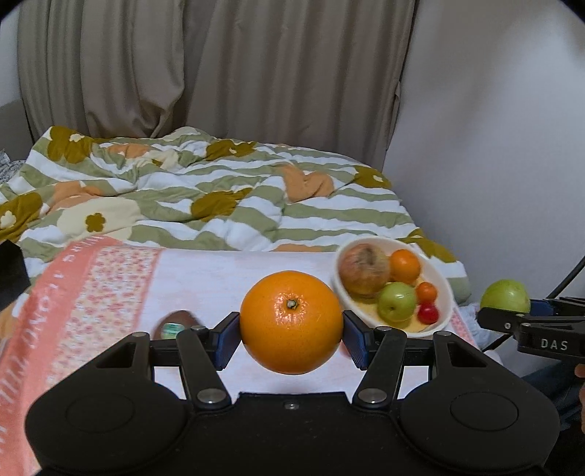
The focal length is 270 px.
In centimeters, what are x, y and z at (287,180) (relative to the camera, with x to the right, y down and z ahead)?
(-1.5, -25.7, 91.7)

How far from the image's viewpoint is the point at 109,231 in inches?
25.47

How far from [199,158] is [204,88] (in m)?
0.434

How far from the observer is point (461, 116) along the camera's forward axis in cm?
78.6

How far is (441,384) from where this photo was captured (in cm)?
6.1

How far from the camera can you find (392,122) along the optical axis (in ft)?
4.039

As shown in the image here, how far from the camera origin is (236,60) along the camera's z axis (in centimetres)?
106.9

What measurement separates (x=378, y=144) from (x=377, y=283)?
1.235 meters

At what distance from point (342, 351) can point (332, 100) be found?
133.3cm

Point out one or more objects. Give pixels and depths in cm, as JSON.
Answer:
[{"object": "white bowl", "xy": [441, 289], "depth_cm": 39.2}, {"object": "pink-and-white towel", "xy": [205, 278], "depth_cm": 36.7}, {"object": "green apple", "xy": [396, 301], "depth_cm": 33.0}, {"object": "brownish apple", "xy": [364, 270], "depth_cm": 34.5}, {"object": "flowered striped quilt", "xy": [205, 190], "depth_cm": 88.1}]

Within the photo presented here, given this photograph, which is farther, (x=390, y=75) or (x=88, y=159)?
(x=390, y=75)

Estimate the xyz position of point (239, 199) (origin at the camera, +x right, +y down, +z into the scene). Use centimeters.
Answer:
(-16.5, -17.5, 83.3)

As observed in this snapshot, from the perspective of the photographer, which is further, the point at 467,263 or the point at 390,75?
the point at 390,75

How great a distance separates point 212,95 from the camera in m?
1.160

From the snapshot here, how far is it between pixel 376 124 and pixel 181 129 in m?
1.030

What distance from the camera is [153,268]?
0.361 metres

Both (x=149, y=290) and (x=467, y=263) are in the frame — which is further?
(x=467, y=263)

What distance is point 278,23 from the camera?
0.949 metres
